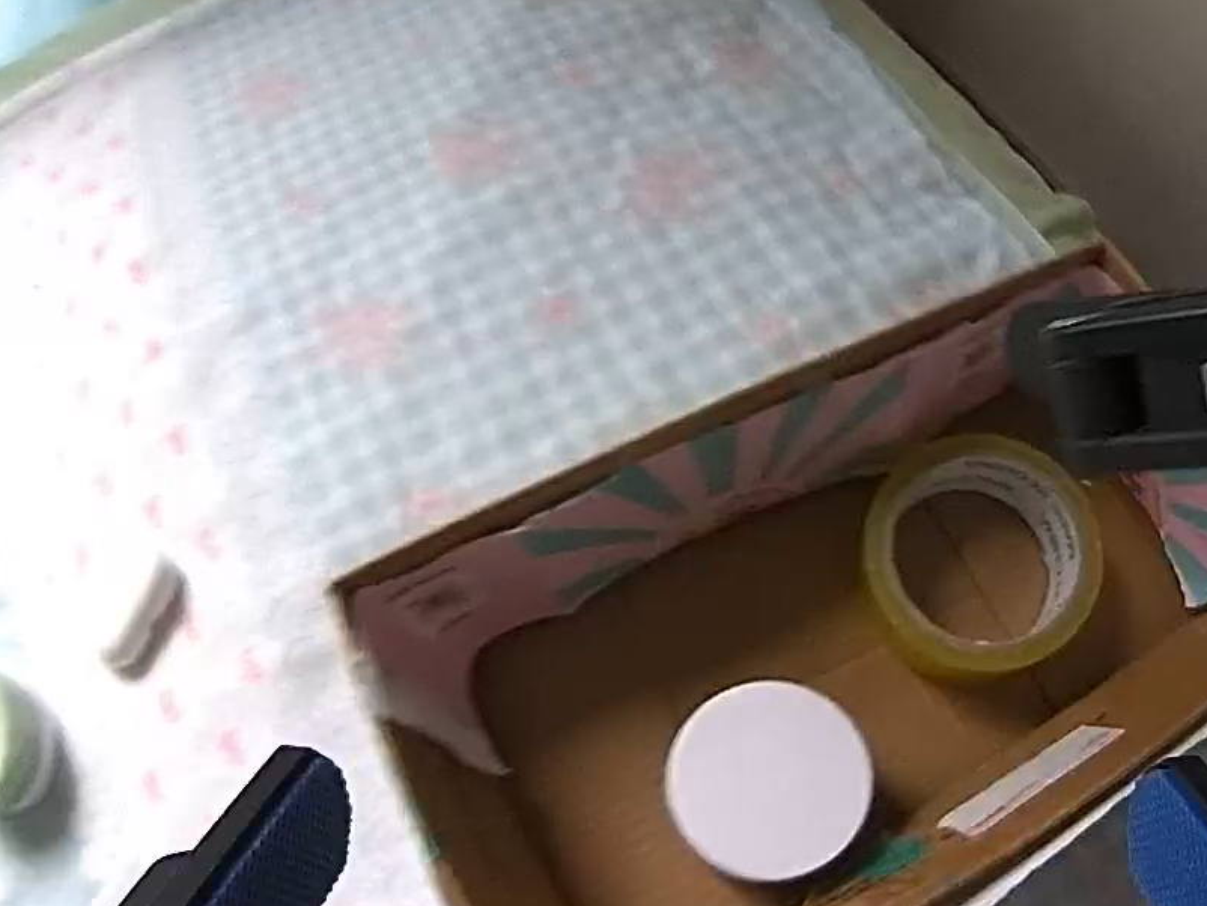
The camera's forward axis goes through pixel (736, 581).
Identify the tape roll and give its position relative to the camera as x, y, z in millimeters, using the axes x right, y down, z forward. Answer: (104, -12, 368)
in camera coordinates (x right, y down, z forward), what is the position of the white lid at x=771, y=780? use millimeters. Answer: (10, 96, 302)
